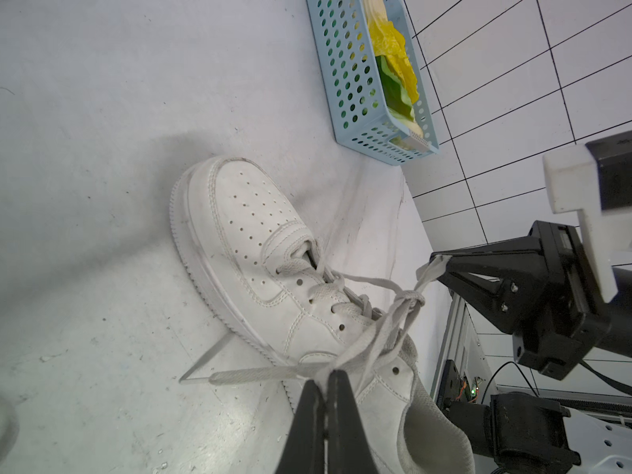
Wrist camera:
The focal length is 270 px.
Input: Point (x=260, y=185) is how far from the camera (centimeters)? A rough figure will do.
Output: 18 centimetres.
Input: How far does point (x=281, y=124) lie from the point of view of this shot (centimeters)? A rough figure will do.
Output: 29 centimetres.
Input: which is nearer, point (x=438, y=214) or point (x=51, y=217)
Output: Point (x=51, y=217).
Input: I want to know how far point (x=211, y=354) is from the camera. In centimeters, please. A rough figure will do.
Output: 18 centimetres.
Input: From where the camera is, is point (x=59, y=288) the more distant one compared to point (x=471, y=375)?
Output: No.
